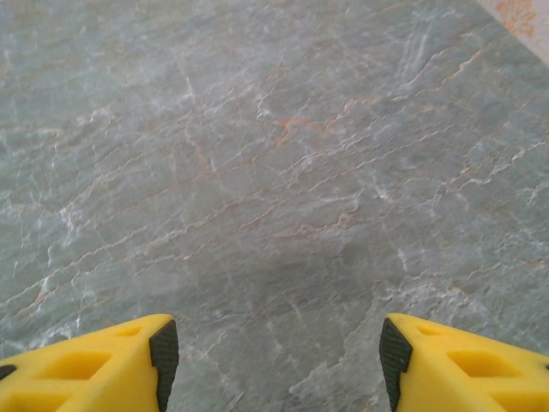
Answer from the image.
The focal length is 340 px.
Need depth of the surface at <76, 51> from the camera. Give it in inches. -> 11.6 inches
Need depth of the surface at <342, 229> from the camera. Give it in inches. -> 7.4 inches
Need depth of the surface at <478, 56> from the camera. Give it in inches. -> 10.5 inches
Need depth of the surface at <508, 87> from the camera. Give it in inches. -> 9.7 inches
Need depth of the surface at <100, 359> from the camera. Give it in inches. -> 2.7 inches
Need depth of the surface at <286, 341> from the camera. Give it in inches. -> 6.2 inches
